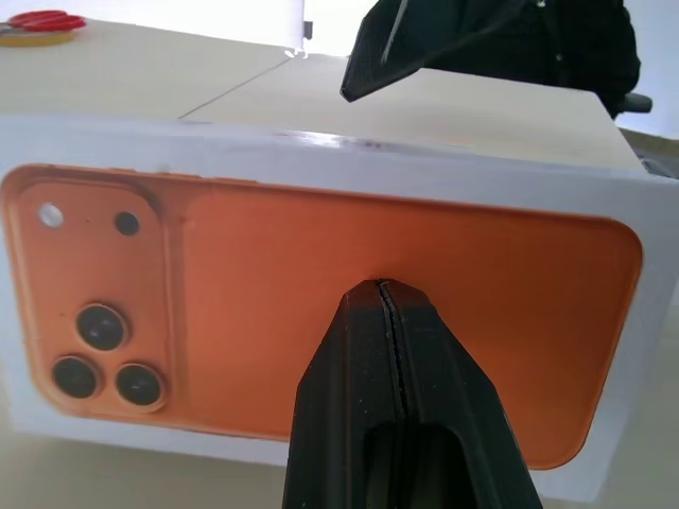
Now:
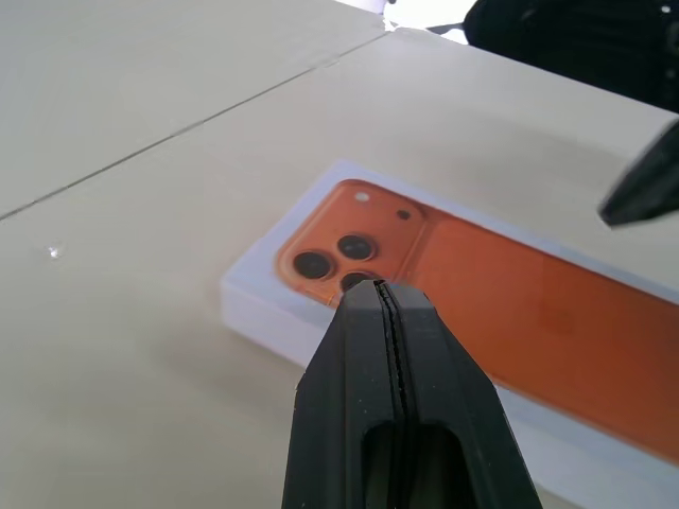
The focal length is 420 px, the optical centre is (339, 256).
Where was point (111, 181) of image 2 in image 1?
hidden
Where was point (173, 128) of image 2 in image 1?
hidden
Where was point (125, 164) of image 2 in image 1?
hidden
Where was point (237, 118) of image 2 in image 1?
hidden
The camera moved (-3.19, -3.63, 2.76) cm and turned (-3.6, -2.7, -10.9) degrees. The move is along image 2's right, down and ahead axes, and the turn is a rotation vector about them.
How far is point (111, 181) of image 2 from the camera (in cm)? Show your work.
Same point in image 1: hidden, so can't triangulate
Depth by eye ≈ 22.4 cm
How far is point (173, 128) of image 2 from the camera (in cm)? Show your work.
Same point in image 1: hidden, so can't triangulate
Depth by eye ≈ 27.3 cm
